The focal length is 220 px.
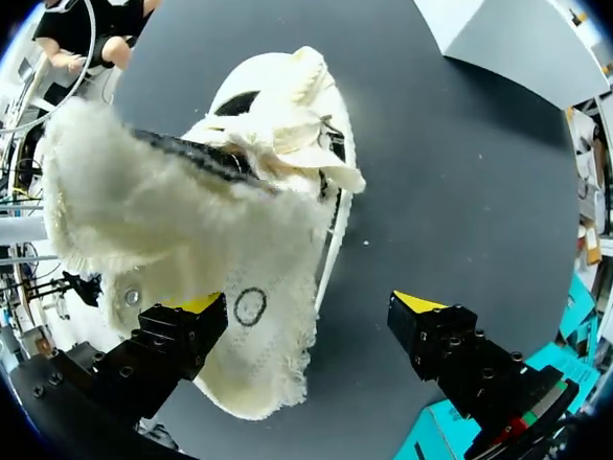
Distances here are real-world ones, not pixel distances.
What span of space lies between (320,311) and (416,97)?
0.190 meters

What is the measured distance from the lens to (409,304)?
0.091 metres

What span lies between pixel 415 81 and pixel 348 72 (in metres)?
0.060

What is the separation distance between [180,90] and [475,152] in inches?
10.86

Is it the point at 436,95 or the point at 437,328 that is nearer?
the point at 437,328

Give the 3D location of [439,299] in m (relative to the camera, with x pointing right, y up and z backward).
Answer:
(0.111, -0.060, -0.154)

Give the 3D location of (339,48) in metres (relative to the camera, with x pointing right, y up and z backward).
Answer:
(0.028, 0.157, -0.143)

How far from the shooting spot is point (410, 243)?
15.3cm

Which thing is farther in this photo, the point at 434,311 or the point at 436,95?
the point at 436,95

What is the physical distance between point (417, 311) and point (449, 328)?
0.019m

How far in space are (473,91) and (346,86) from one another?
0.135 meters

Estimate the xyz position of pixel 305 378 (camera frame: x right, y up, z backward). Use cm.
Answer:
(-0.1, -13.4, -16.6)

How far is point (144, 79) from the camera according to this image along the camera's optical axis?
15.3 cm

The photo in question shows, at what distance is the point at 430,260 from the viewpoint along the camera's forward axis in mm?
153

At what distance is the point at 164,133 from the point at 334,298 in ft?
0.663

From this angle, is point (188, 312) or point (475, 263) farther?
point (475, 263)

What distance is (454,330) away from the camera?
63mm

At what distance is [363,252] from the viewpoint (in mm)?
155

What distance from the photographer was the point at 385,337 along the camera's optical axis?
159 millimetres

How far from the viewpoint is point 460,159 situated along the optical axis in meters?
0.145

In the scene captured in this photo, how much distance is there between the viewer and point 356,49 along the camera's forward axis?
14.2 cm
